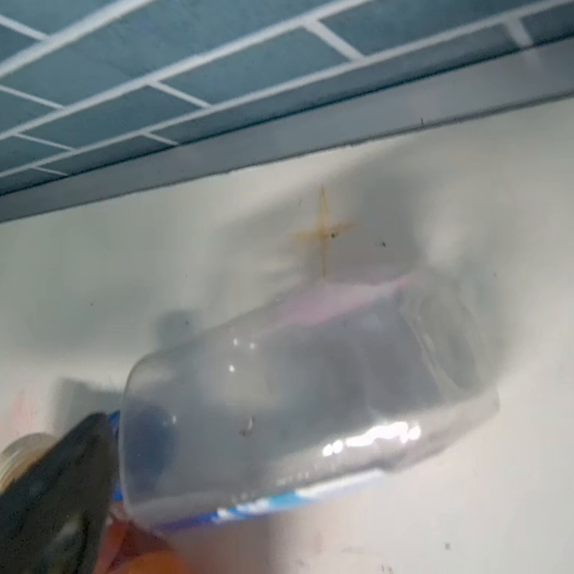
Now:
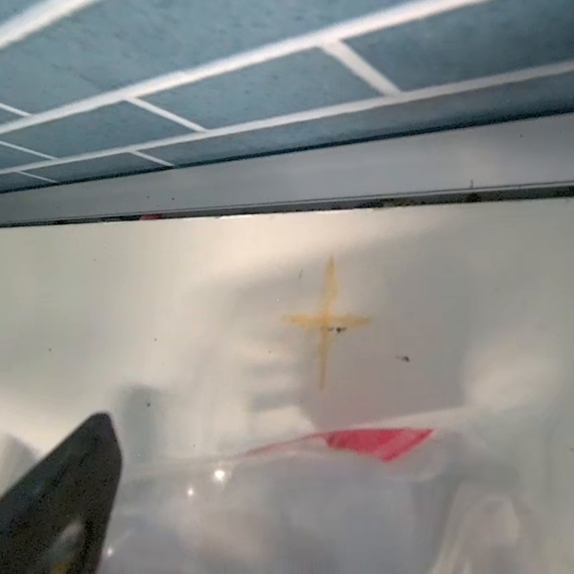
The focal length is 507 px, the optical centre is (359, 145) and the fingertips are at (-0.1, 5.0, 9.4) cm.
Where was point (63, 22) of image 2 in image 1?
[113, 23]
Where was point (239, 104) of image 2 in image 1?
[239, 79]
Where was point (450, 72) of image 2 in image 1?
[398, 37]
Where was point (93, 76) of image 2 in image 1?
[125, 66]
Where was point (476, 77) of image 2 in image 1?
[416, 39]
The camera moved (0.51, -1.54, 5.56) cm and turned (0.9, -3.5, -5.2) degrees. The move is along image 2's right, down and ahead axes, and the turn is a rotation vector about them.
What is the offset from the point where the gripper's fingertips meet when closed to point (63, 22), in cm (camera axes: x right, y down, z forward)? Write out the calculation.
In image 1: (113, 23)
Lens distortion: small
Without the rotation = (113, 23) rotated by (-0.9, 3.5, 5.2) degrees = (162, 15)
Disparity in x = 162 - 63 = 99 px
Pixels from centre = 162 - 359 = -197 px
Depth = (focal length * move right - pixels from centre * move ahead) / disparity = (507 * 0.51 - (-197) * 5.56) / 99 = (258.57 - (-1095.32)) / 99 = 1353.89 / 99 = 13.7 cm
Right of the camera ~ -8.0 cm
Down from the camera ~ -3.1 cm
Offset = (right, down, depth) - fingertips = (-8.0, -3.1, 13.7) - (-0.1, 5.0, 9.4) = (-7.9, -8.1, 4.3) cm
Between the fingers? no
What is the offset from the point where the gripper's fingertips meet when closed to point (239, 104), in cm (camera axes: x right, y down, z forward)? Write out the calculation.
In image 1: (239, 79)
Lens distortion: small
Without the rotation = (239, 79) rotated by (-0.9, 3.5, 5.2) degrees = (277, 79)
Disparity in x = 277 - 239 = 38 px
Pixels from centre = 277 - 359 = -82 px
Depth = (focal length * move right - pixels from centre * move ahead) / disparity = (507 * 0.51 - (-82) * 5.56) / 38 = (258.57 - (-455.92)) / 38 = 714.49 / 38 = 18.8 cm
Right of the camera = (x - centre x) * depth / focal length = (239 - 359) * 18.8 / 507 = -4.4 cm
Down from the camera = (y - centre y) * depth / focal length = (104 - 145) * 18.8 / 507 = -1.5 cm
Offset = (right, down, depth) - fingertips = (-4.4, -1.5, 18.8) - (-0.1, 5.0, 9.4) = (-4.3, -6.5, 9.4) cm
Between the fingers? no
